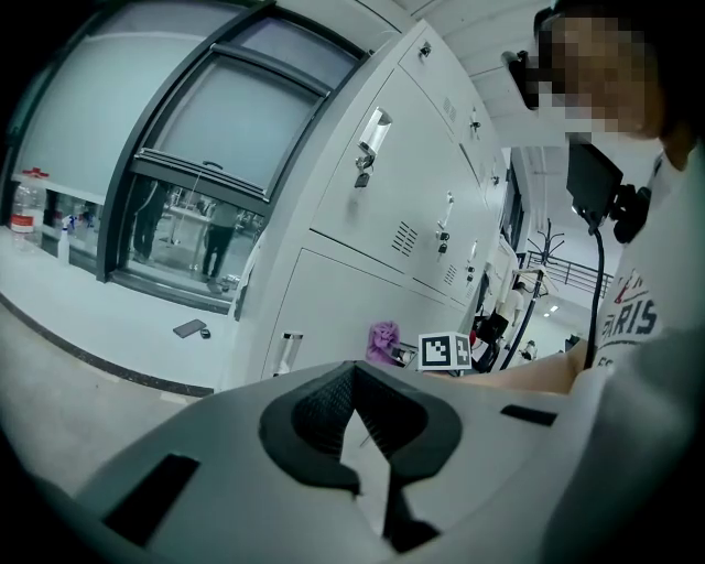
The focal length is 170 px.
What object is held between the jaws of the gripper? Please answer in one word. Nothing
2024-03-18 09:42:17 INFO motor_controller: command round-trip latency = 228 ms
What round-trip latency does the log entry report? The log entry reports a round-trip latency of 228 ms.
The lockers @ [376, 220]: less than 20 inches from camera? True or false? true
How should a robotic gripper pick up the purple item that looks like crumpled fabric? It should pinch a raised fold of the material gently and lift it slowly so that it does not snag.
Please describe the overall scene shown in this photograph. The photograph shows an indoor space seen through a wide-angle lens, with light-coloured metal lockers in the centre and large dark-framed windows on the left. A person in a white shirt with printed lettering is on the right, with the face pixelated. Part of a gripper fills the foreground, and a cube bearing black-and-white square markers is visible beyond it.
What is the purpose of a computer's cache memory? Cache memory stores frequently used data close to the processor so that it can be accessed more quickly.
